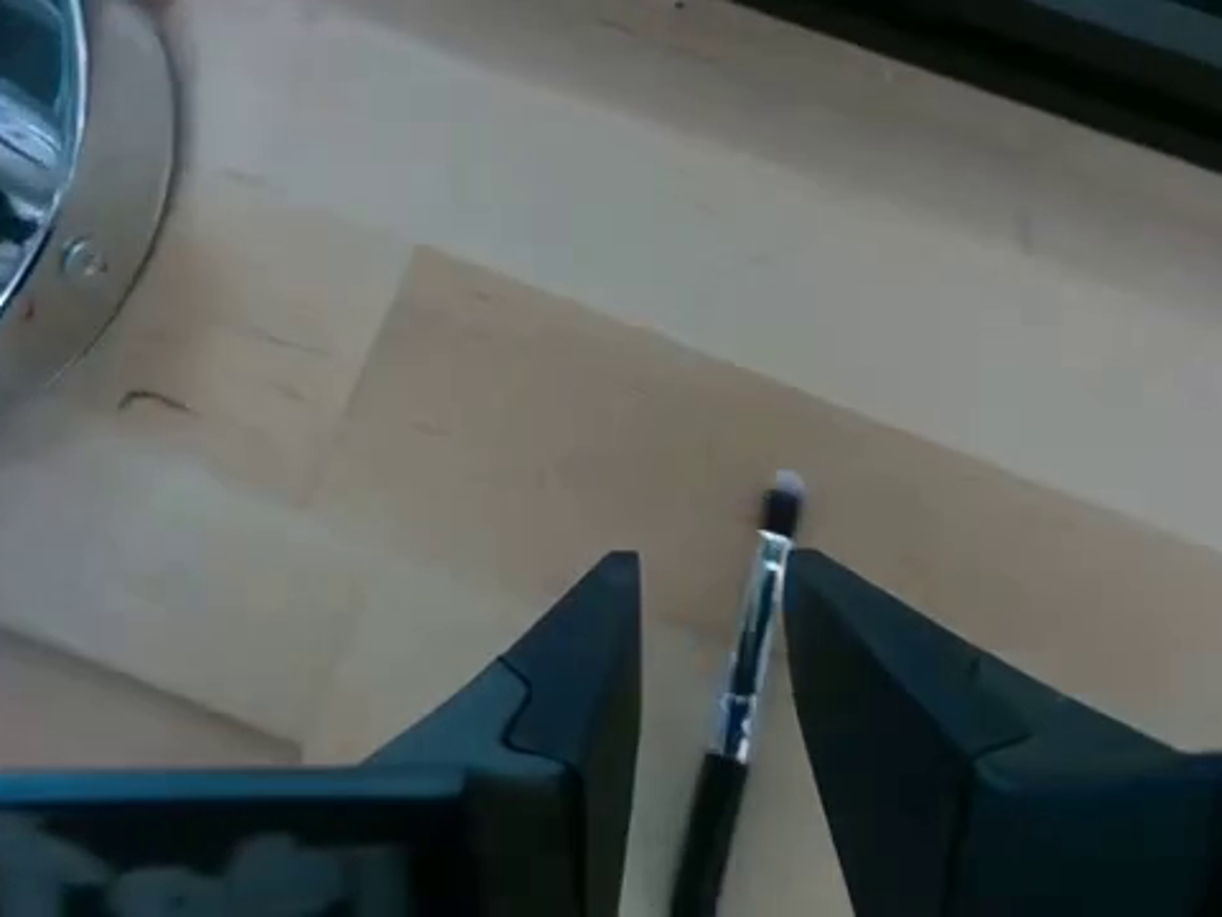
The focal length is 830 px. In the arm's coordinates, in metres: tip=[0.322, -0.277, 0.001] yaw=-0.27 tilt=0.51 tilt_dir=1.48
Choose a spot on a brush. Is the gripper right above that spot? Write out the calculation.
Brush: at (719, 790)
Going straight down, the gripper lands at: (729, 592)
Error right in the image ~ -0.002 m
Error up in the image ~ -0.027 m
Image right, in the arm's axes = (cos(yaw), sin(yaw)) = (cos(-0.27), sin(-0.27)) = (0.964, -0.267)
Image up, in the arm's axes = (-sin(yaw), cos(yaw)) = (0.267, 0.964)
Move = error right * image right + error up * image up = -0.002 * (0.964, -0.267) + (-0.027) * (0.267, 0.964) = (-0.009, -0.025) m
Target = tip + move = (0.322, -0.277) + (-0.009, -0.025) = (0.313, -0.302) m
Distance to move = sqrt((-0.009)**2 + (-0.025)**2) = 0.027 m
Lined up (within 0.02 m)? 0.027 >= 0.02, so no
